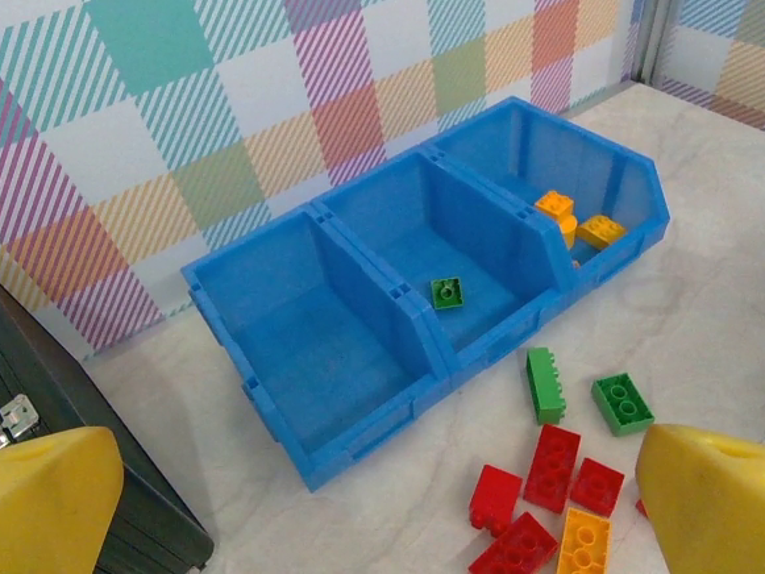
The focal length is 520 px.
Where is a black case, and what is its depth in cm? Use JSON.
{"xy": [13, 357], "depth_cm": 32.9}
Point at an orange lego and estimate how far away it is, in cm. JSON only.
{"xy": [586, 537], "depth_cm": 38.5}
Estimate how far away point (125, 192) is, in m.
0.543
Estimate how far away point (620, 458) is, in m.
0.438
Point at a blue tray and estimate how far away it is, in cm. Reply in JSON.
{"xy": [323, 317], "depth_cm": 59.2}
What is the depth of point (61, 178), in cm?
50.0
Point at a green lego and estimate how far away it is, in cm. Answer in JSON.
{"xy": [624, 410], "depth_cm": 45.4}
